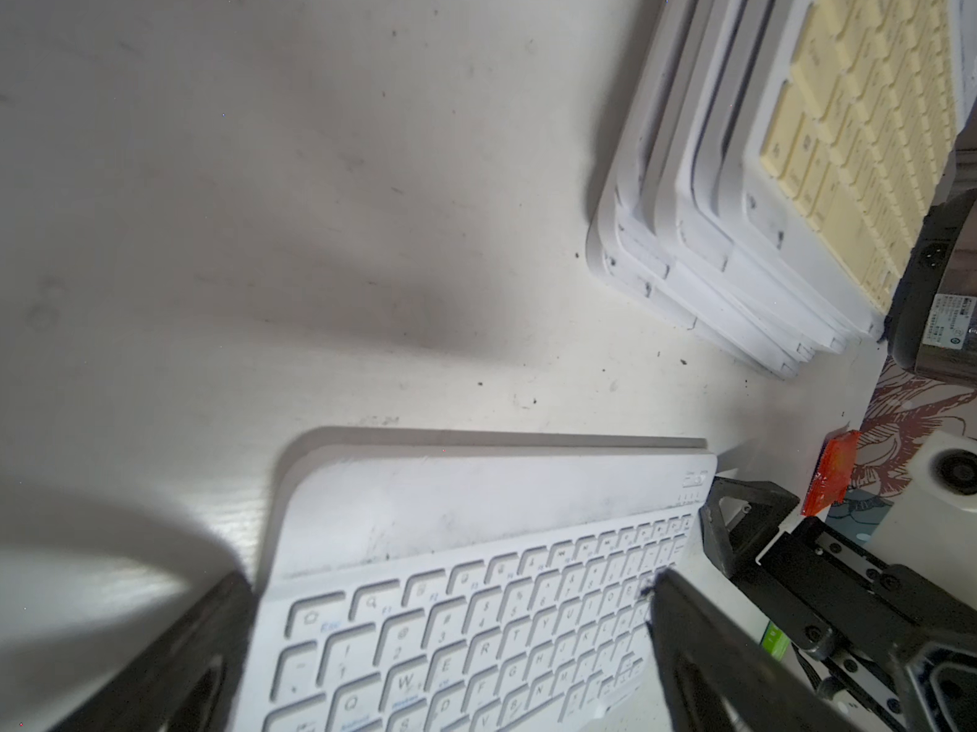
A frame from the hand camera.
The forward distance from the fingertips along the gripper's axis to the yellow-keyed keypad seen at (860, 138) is 9.7 centimetres.
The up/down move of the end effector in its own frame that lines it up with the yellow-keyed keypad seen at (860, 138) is 8.5 centimetres up.
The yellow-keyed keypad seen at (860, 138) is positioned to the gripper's right.
